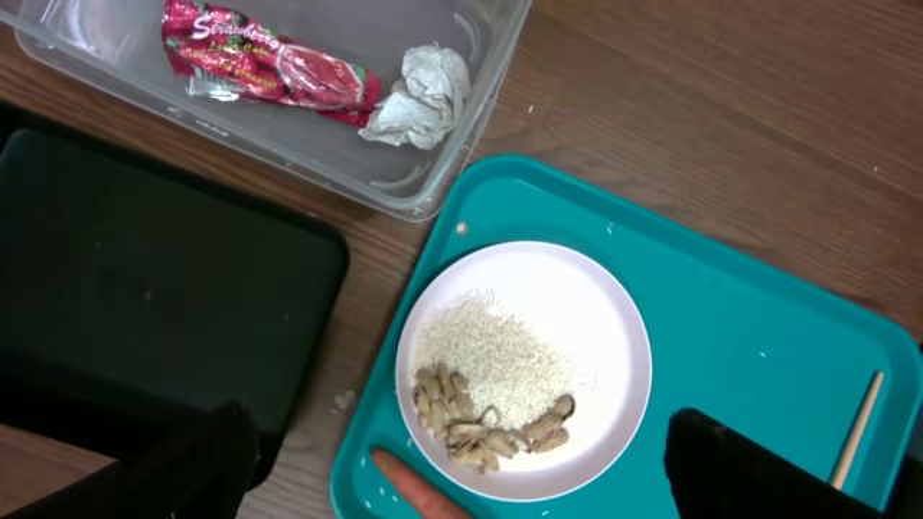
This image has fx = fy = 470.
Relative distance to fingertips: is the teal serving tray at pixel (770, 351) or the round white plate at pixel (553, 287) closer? round white plate
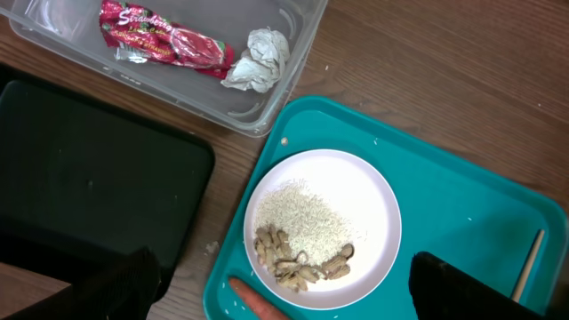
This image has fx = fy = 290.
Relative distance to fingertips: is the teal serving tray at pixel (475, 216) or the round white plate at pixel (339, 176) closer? round white plate
